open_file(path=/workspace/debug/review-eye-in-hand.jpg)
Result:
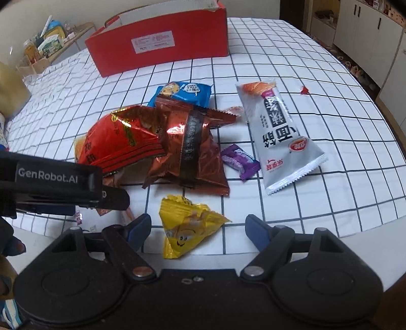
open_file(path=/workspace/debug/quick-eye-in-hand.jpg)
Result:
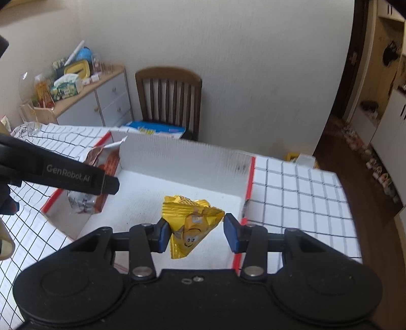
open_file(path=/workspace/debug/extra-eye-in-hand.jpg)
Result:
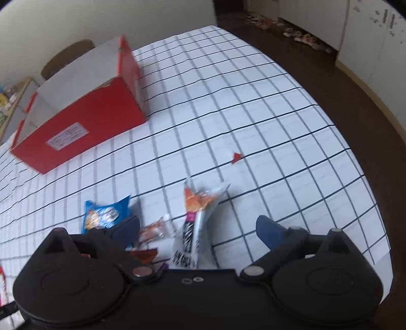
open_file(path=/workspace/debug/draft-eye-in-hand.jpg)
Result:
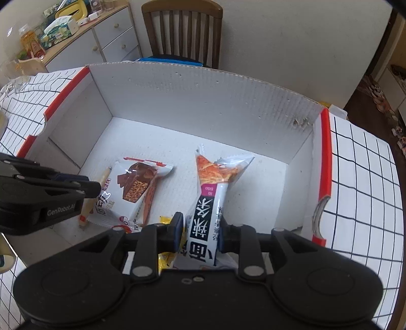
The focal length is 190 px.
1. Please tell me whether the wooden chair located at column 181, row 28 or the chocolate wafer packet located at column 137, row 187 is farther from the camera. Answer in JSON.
{"estimate": "wooden chair"}
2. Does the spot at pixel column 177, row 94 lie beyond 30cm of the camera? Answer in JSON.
{"estimate": false}
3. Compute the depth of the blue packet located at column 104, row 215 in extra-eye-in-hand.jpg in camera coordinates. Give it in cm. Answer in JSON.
{"estimate_cm": 19.9}
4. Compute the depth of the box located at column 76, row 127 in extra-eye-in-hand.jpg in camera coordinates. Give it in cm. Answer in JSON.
{"estimate_cm": 24.6}
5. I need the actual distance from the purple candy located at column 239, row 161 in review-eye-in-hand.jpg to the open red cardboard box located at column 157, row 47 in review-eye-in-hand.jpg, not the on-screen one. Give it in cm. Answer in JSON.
{"estimate_cm": 27.1}
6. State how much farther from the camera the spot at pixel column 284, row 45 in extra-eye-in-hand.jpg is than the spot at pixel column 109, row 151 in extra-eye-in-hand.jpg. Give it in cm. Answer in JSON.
{"estimate_cm": 122.5}
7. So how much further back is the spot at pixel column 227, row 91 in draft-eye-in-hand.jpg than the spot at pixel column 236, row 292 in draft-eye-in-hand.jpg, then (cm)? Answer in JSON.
{"estimate_cm": 11.6}
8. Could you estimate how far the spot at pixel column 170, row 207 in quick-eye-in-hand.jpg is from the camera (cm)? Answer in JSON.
{"estimate_cm": 12.4}
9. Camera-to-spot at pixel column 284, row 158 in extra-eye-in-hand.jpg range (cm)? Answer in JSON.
{"estimate_cm": 22.5}
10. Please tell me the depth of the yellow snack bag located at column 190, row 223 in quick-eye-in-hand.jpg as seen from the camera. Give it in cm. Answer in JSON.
{"estimate_cm": 12.7}
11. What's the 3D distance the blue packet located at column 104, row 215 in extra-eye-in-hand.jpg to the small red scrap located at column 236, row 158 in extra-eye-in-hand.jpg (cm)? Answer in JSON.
{"estimate_cm": 17.8}
